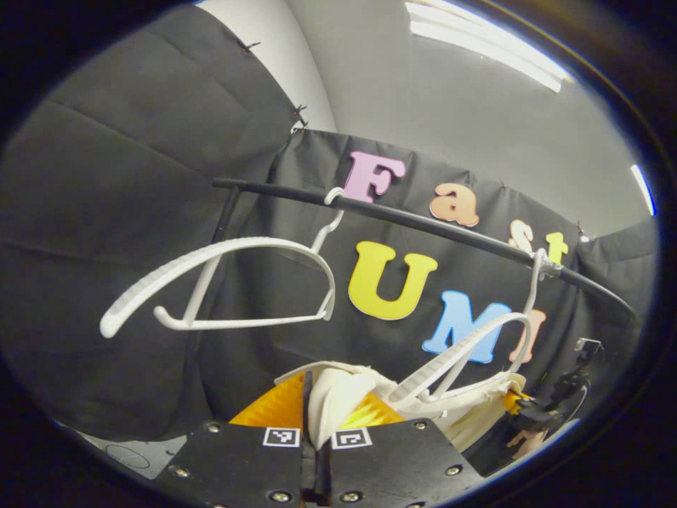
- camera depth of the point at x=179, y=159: 549 mm
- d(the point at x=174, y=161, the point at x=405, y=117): 2502 mm
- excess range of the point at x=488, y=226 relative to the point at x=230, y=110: 228 mm
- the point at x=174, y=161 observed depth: 534 mm
